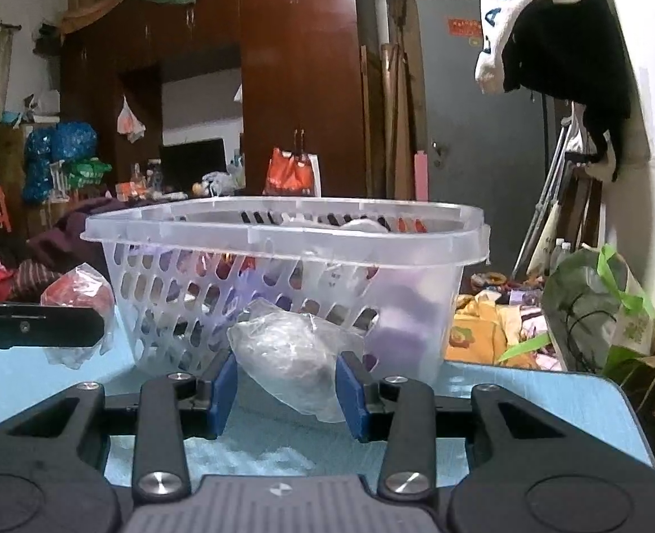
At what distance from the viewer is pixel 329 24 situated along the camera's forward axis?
2.191 meters

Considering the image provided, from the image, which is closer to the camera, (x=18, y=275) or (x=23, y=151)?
(x=18, y=275)

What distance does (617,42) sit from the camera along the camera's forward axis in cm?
87.0

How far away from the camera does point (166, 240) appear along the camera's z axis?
242 mm

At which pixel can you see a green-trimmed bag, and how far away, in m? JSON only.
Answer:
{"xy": [597, 311], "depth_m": 0.760}

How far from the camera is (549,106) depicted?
224.3 cm

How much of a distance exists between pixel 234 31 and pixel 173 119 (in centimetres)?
115.7

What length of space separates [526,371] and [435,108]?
2.414 meters

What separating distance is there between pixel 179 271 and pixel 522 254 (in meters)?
1.748

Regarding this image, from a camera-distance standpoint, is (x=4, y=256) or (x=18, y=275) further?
(x=4, y=256)

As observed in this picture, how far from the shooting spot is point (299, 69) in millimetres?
2314

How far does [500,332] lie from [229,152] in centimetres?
272.8

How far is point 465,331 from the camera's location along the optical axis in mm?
877

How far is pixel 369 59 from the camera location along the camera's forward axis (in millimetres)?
2330

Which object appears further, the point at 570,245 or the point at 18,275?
the point at 570,245

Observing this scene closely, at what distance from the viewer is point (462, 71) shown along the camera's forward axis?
2.317 m

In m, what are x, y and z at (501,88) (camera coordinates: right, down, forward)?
(0.487, -0.480, 1.015)

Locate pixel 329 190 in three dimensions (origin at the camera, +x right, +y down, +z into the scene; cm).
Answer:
(1.6, -43.9, 242.0)
